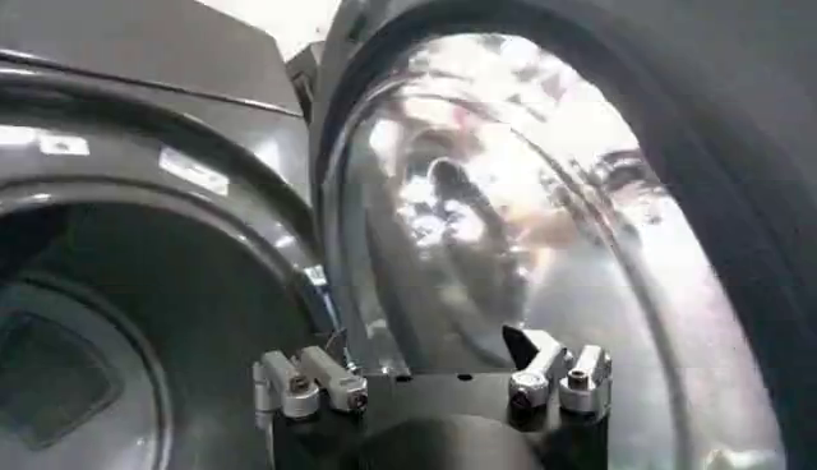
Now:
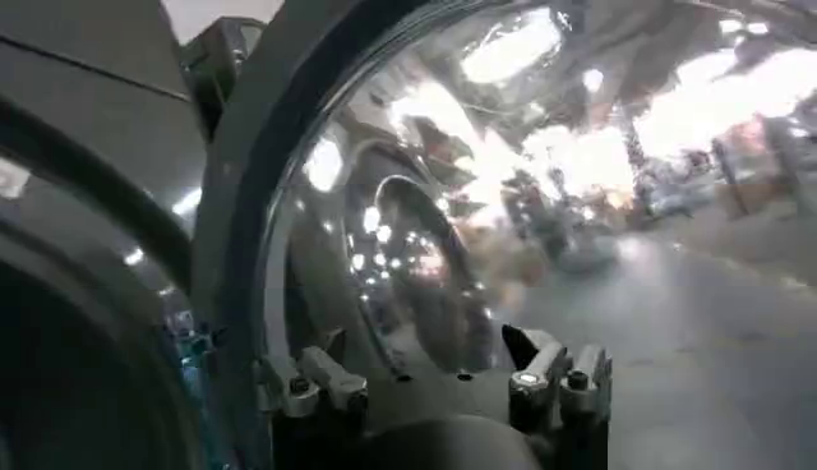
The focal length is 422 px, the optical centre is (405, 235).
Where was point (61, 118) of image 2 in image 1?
[238, 142]
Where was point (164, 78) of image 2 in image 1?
[283, 101]
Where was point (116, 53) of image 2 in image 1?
[256, 88]
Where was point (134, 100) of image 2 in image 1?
[270, 121]
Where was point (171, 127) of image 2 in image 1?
[291, 137]
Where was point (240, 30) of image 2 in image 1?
[325, 52]
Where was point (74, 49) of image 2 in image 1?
[236, 92]
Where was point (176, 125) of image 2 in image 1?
[294, 136]
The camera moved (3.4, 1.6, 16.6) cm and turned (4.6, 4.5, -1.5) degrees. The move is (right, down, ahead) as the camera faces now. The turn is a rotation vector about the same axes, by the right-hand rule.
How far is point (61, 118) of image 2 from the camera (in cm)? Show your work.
Match in image 1: (238, 142)
Lens distortion: small
Corrected for the turn = (238, 142) rotated by (-4.6, -4.5, 1.5) degrees = (203, 170)
Shift in x = 203 − 61 = 142 px
Pixels from centre = 203 − 405 = -202 px
Depth = (focal length × move right − pixels from centre × move ahead) ÷ shift = (422 × 3.4 − (-202) × 16.6) ÷ 142 = (1434.8 − (-3353.2)) ÷ 142 = 4788 ÷ 142 = 33.7 cm
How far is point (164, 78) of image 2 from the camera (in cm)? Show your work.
Match in image 1: (283, 101)
Lens distortion: small
Corrected for the turn = (283, 101) rotated by (-4.6, -4.5, 1.5) degrees = (253, 131)
Shift in x = 253 − 164 = 89 px
Pixels from centre = 253 − 405 = -152 px
Depth = (focal length × move right − pixels from centre × move ahead) ÷ shift = (422 × 3.4 − (-152) × 16.6) ÷ 89 = (1434.8 − (-2523.2)) ÷ 89 = 3958 ÷ 89 = 44.5 cm
